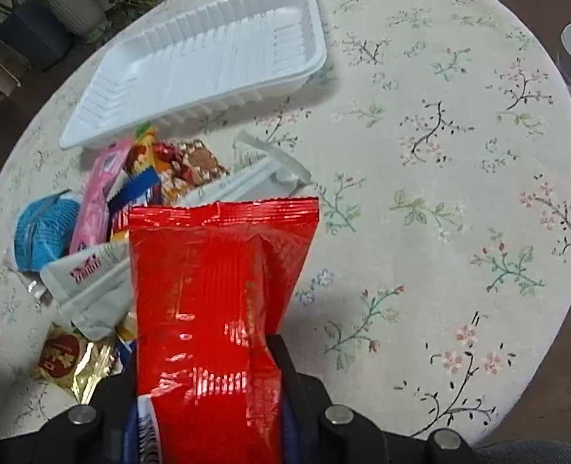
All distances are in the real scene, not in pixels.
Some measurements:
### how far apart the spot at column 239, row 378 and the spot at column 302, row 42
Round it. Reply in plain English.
Roughly 0.32m.

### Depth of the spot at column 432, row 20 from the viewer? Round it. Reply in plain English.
0.28m.

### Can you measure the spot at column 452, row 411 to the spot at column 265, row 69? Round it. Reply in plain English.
Roughly 0.30m.

